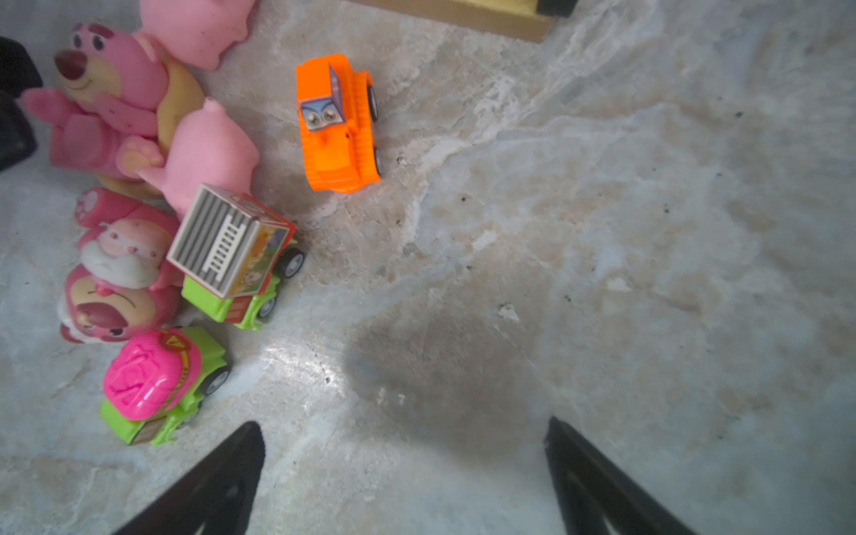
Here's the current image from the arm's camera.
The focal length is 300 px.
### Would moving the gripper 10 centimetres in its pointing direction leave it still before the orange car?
no

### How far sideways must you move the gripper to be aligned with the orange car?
left 2.2 centimetres

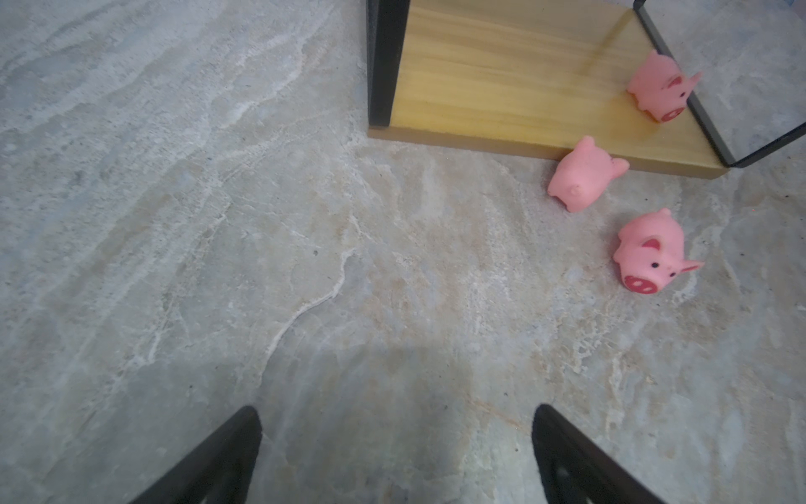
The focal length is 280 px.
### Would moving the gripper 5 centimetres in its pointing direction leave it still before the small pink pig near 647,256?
yes

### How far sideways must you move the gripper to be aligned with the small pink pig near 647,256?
right 14.6 centimetres

